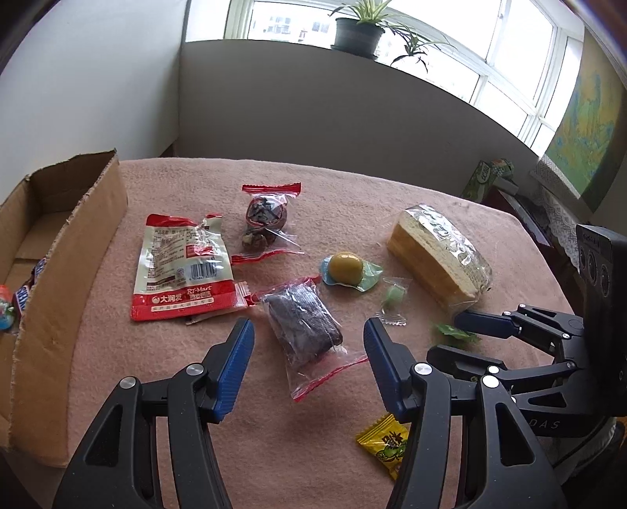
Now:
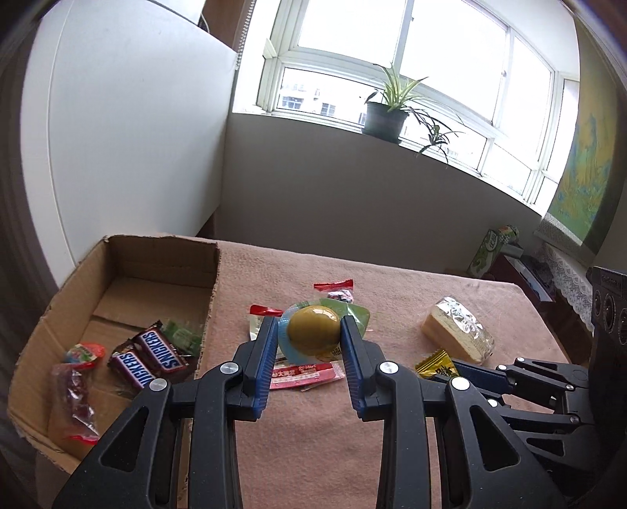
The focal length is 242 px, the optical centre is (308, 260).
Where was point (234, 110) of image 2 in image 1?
[188, 39]
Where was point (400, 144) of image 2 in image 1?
[375, 60]
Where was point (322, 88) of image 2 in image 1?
[292, 17]
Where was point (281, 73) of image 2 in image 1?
[250, 6]
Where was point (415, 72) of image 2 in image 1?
[400, 4]
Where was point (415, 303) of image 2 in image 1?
[381, 213]
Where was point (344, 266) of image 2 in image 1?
[287, 169]
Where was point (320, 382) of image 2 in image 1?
[213, 312]
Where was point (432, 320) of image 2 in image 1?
[402, 233]
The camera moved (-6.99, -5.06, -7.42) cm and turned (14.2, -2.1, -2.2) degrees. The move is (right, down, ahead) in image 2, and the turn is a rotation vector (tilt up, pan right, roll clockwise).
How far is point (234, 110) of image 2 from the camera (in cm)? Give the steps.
In image 1: (188, 39)
Lens distortion: too large to triangulate
Depth ≈ 62.7 cm
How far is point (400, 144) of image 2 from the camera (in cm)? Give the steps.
In image 1: (375, 60)
Lens distortion: too large to triangulate
Depth ≈ 71.3 cm
